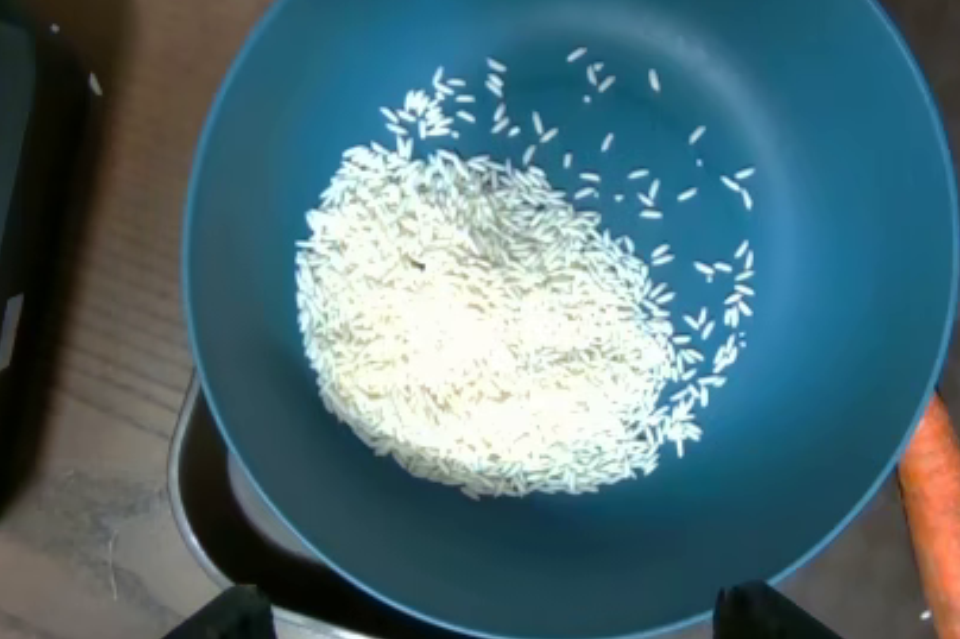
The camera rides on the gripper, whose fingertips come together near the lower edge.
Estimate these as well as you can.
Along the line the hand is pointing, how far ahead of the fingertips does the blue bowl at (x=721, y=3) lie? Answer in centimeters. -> Approx. 16.4 centimeters
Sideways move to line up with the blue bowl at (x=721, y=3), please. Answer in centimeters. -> Right by 6.2 centimeters
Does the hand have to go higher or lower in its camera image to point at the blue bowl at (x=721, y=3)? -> Up
